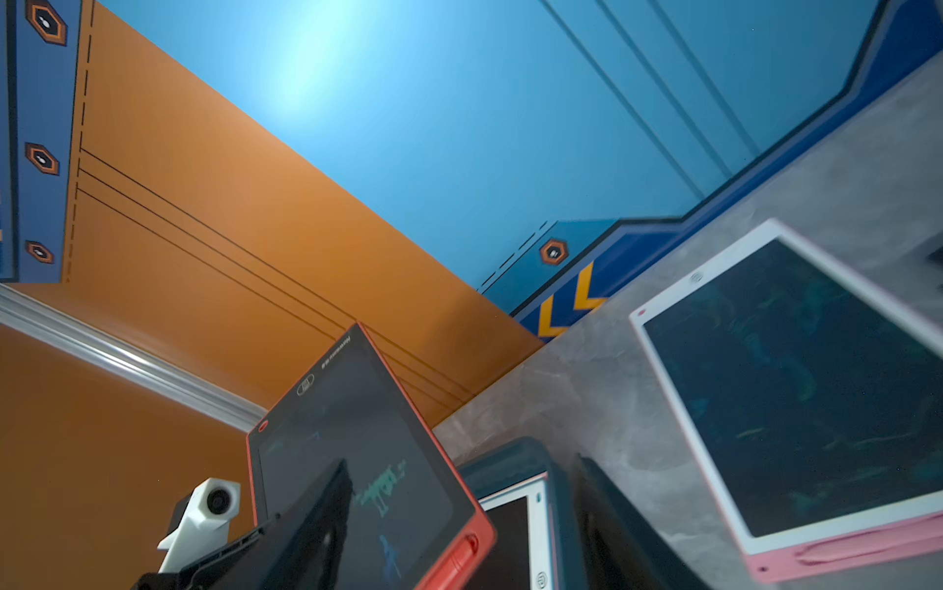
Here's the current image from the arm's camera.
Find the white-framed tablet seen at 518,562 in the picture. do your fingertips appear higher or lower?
Higher
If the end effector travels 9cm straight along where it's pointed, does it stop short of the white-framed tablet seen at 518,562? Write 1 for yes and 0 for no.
1
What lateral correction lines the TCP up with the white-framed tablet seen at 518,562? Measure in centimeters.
Right by 6.4cm
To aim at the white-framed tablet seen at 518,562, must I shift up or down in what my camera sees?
Down
